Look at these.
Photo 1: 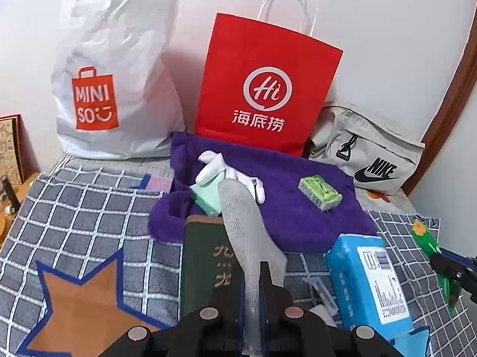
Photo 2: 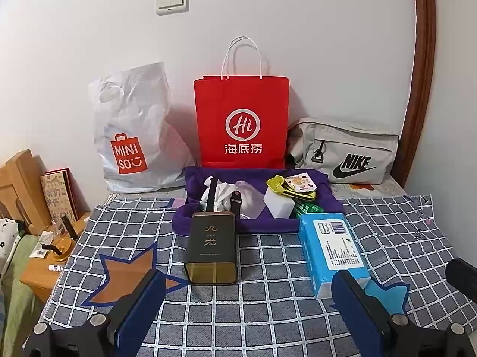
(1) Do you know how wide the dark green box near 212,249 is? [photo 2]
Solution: It measures about 7.8 cm.
